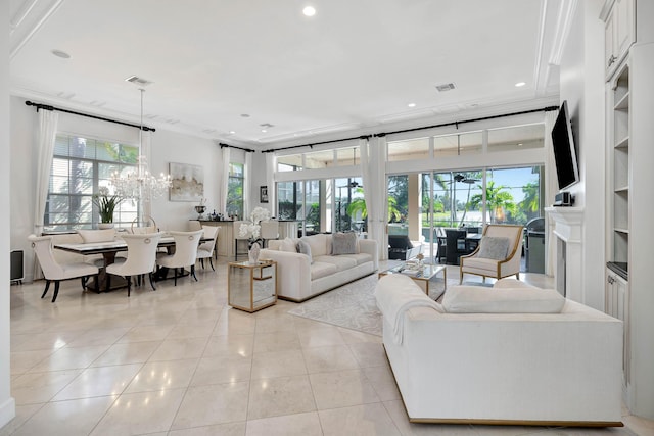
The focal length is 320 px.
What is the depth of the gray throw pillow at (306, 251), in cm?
472.7
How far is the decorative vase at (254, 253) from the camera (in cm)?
393.4
